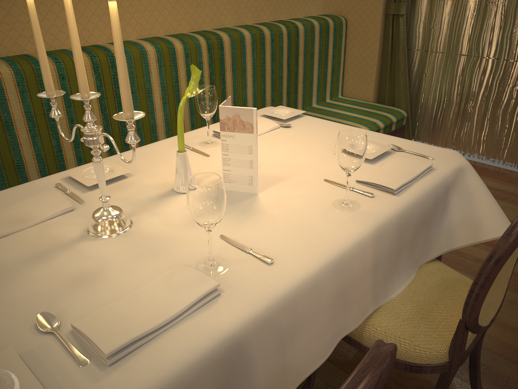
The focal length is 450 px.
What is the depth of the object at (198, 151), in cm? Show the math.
Endpoints: (184, 146), (209, 155)
Actual size: about 10.5 cm
Apparent size = sqrt((209 - 184)^2 + (155 - 146)^2) = 27 px
Depth = focal length * actual size / apparent size = 450 * 10.5 / 27 = 175.0 cm
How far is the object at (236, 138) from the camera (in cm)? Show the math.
Endpoints: (230, 96), (232, 190)
Actual size: about 29.3 cm
Apparent size = sqrt((232 - 230)^2 + (190 - 96)^2) = 94 px
Depth = focal length * actual size / apparent size = 450 * 29.3 / 94 = 140.3 cm
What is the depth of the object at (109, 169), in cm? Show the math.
Endpoints: (66, 172), (129, 170)
Actual size: about 21.5 cm
Apparent size = sqrt((129 - 66)^2 + (172 - 170)^2) = 63 px
Depth = focal length * actual size / apparent size = 450 * 21.5 / 63 = 153.6 cm
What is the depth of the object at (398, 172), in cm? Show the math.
Endpoints: (356, 181), (432, 164)
Actual size: about 26.2 cm
Apparent size = sqrt((432 - 356)^2 + (181 - 164)^2) = 78 px
Depth = focal length * actual size / apparent size = 450 * 26.2 / 78 = 151.2 cm
